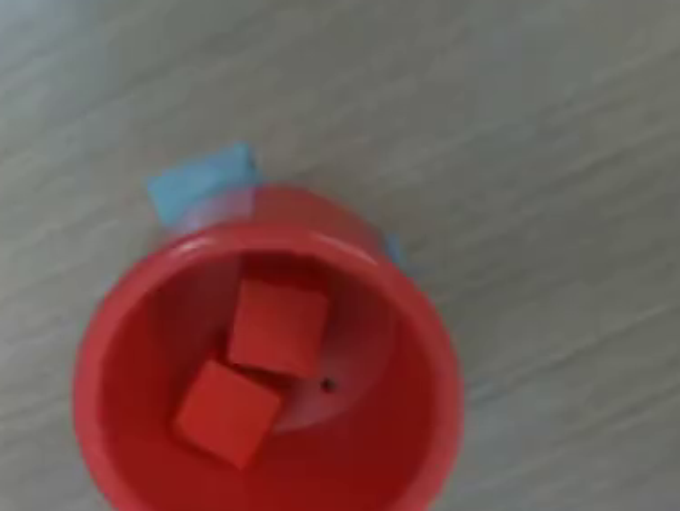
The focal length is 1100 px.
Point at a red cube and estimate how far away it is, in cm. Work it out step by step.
Pixel: (227, 414)
Edges: (187, 394), (265, 435)
Apparent size = √((265 − 187)² + (435 − 394)²) = 88 px
True size ≈ 2.5 cm
Distance = focal length × true size ÷ apparent size = 1100 × 2.5 ÷ 88 = 31.2 cm
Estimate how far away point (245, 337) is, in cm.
31.1
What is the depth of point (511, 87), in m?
0.316
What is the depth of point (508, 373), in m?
0.340
